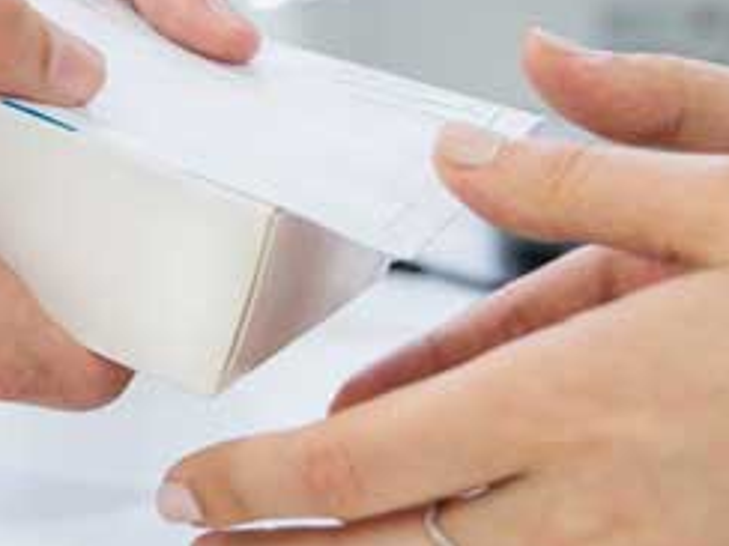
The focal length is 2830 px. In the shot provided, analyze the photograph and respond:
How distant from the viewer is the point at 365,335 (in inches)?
44.1

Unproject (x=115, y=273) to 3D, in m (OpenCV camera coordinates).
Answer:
(-0.06, 0.00, 0.71)

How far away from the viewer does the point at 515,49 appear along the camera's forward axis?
130 cm

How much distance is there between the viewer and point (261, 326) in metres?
0.70

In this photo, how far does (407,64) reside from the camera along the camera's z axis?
1.31 meters

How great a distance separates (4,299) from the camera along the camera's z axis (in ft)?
2.41

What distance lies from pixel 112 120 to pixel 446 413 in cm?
13

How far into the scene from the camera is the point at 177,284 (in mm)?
696

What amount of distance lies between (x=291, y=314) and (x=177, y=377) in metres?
0.03

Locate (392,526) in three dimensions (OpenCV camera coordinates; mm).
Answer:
(7, 61, 690)

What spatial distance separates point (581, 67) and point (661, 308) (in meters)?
0.16

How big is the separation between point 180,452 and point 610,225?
0.31 m

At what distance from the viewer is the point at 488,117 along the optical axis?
0.79m

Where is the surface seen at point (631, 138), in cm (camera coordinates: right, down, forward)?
(8, -4, 83)

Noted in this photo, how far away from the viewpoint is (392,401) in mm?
669

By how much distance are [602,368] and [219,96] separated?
0.16m

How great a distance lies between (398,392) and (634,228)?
7cm

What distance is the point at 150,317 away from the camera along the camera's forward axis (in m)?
0.71
